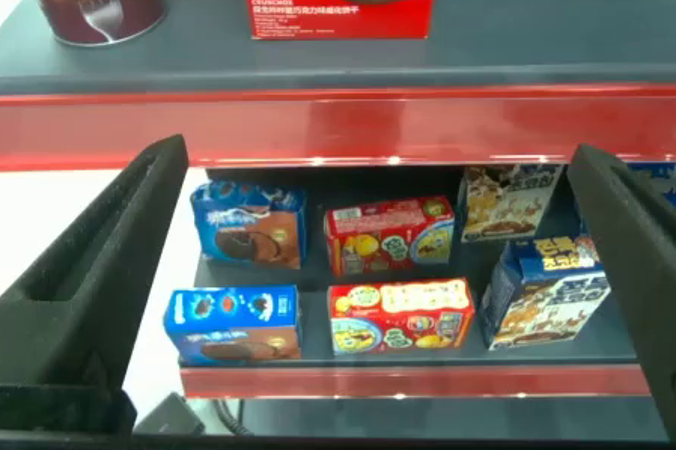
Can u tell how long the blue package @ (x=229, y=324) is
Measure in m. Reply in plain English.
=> The longest side of the blue package @ (x=229, y=324) is approximately 0.135 m.
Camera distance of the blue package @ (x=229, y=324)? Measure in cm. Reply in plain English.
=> The z-distance from the camera to the blue package @ (x=229, y=324) is 49.9 cm.
